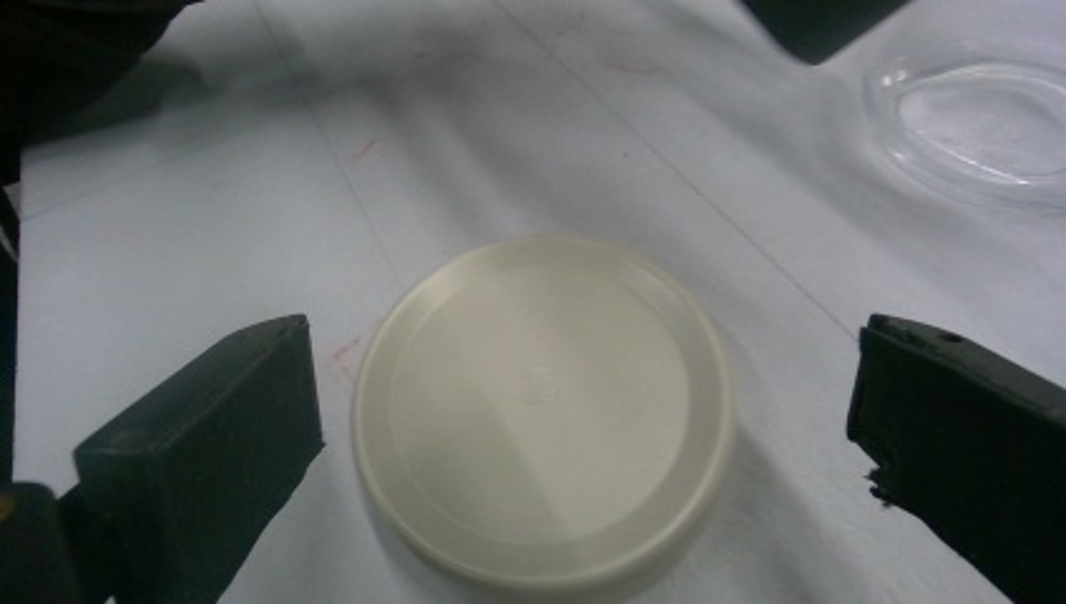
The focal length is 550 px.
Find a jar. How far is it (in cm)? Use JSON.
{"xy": [974, 119], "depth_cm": 17.2}
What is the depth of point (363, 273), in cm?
16.2
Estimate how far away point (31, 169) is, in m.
0.203
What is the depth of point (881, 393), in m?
0.079
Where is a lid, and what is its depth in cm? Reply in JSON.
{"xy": [541, 408], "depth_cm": 11.3}
